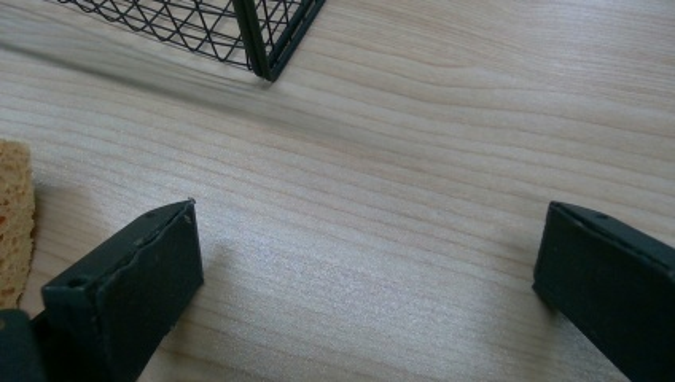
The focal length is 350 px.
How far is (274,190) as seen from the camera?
109mm

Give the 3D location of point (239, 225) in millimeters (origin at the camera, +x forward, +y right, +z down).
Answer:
(104, -29, 10)

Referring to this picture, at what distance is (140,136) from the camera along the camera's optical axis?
0.118 metres

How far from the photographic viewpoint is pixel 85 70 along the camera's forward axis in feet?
0.435

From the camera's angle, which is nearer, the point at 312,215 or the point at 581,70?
the point at 312,215

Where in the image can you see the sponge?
(13, 218)

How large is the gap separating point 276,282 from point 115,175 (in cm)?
6.5

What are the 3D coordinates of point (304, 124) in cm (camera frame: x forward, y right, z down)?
(11.9, -1.1, -2.3)

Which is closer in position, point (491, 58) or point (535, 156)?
point (535, 156)

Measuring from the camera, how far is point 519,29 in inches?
5.51

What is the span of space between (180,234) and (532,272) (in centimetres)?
9.2

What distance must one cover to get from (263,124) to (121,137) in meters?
0.049

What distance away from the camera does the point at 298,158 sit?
4.47 inches

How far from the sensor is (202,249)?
0.330 feet

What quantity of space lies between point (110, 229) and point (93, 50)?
0.082m

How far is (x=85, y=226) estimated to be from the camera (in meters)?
0.104

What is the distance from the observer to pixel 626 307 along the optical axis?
0.063 metres

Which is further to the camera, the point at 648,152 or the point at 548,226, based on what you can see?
the point at 648,152
